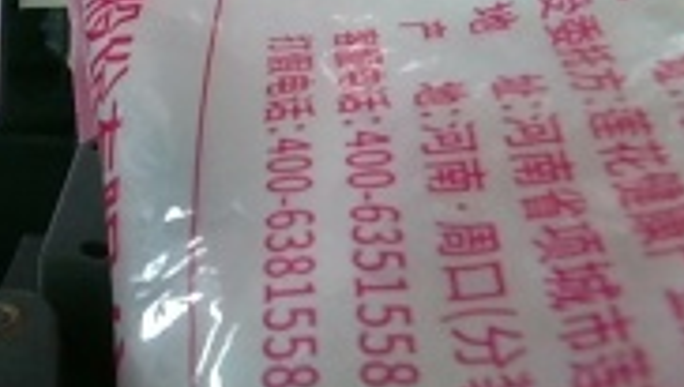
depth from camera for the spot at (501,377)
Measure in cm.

6.7

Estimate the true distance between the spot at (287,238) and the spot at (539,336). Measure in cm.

2.3

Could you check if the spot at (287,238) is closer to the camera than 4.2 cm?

no

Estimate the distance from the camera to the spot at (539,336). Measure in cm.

6.9

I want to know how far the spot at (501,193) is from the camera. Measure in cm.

8.0

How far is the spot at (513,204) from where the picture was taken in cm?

7.9

